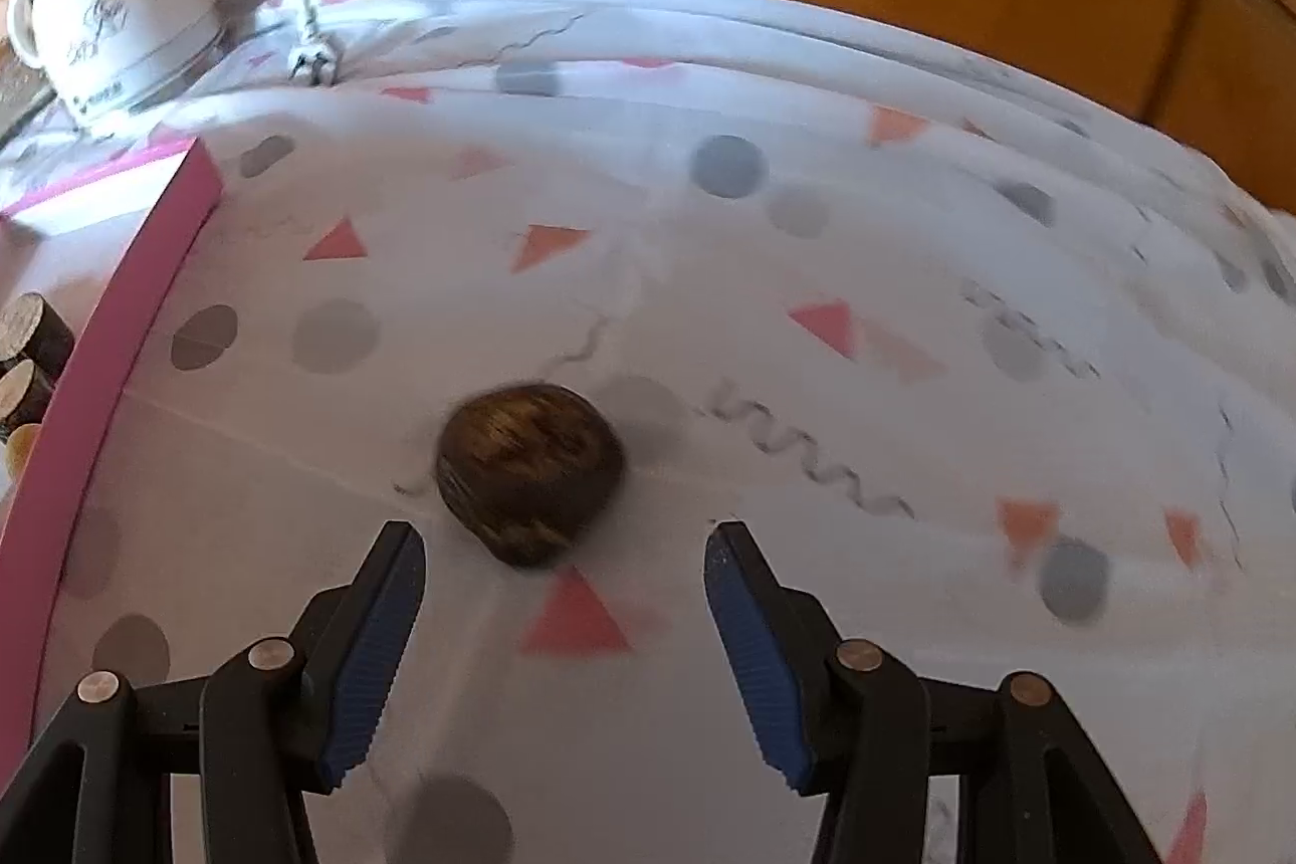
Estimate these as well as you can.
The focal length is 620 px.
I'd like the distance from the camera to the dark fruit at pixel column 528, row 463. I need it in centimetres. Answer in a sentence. Relative to the camera, the dark fruit at pixel column 528, row 463 sits at a depth of 14.3 cm.
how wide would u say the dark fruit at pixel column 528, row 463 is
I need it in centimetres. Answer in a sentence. Side to side, the width of the dark fruit at pixel column 528, row 463 is about 4.4 cm.
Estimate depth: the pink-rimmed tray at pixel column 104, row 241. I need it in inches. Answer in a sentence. The pink-rimmed tray at pixel column 104, row 241 has a depth from the camera of 9.8 in.
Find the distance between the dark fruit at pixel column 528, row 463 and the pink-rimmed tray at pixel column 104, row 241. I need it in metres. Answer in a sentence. The 3D distance between the dark fruit at pixel column 528, row 463 and the pink-rimmed tray at pixel column 104, row 241 comes to 0.265 m.
